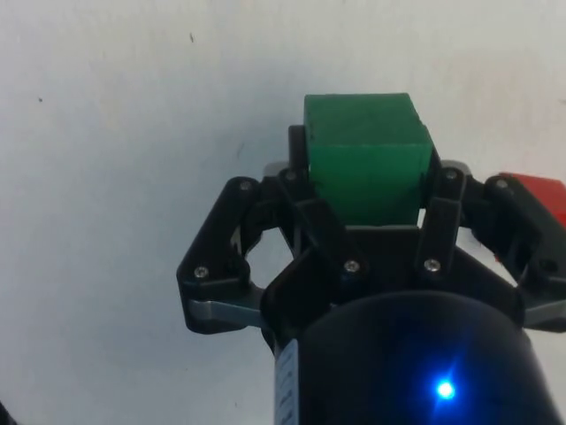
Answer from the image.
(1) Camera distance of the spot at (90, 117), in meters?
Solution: 0.375 m
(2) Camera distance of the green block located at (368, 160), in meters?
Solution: 0.182 m
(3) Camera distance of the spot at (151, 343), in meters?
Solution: 0.504 m
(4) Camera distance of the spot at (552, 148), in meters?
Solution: 0.393 m
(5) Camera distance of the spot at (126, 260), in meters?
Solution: 0.448 m
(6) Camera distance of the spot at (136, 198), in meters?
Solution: 0.413 m
